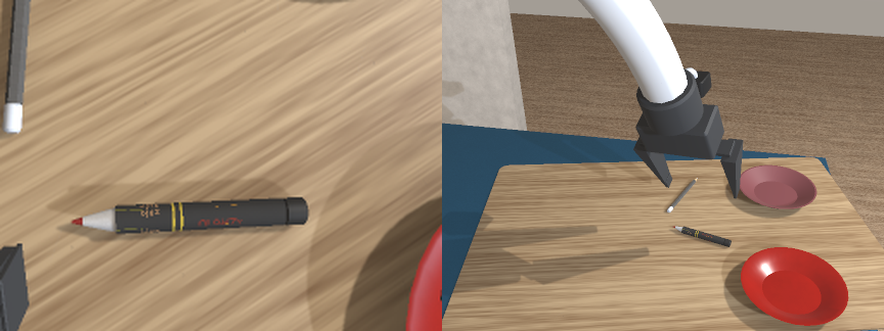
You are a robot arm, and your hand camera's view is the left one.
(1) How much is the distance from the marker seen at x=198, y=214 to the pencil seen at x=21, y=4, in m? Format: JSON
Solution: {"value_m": 0.116}
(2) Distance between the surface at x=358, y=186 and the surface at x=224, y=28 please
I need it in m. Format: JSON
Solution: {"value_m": 0.094}
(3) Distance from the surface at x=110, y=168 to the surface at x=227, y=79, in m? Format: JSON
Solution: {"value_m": 0.065}
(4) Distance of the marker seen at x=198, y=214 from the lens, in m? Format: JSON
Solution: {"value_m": 0.233}
